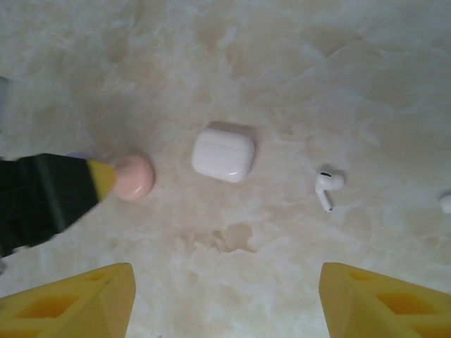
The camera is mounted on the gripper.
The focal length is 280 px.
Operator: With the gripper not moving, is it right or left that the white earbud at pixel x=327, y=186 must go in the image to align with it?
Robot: left
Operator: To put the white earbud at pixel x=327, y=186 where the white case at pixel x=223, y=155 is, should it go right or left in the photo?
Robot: left
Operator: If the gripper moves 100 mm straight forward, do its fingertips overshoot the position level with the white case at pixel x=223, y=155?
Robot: no
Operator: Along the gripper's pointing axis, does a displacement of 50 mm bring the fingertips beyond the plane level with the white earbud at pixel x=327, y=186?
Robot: no
